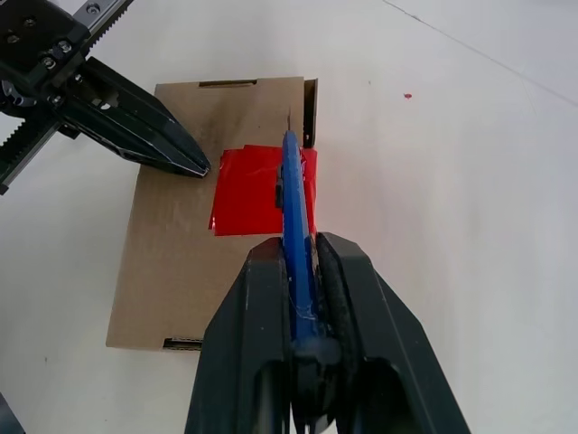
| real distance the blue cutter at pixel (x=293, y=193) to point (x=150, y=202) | 10 cm |
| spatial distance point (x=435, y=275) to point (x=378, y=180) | 7 cm |
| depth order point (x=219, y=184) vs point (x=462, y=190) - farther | Point (x=462, y=190) |
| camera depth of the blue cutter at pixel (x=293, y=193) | 10 cm |
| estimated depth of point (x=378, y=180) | 24 cm |
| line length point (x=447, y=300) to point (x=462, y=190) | 8 cm |
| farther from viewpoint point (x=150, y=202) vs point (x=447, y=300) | Point (x=447, y=300) |
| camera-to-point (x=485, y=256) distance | 22 cm |
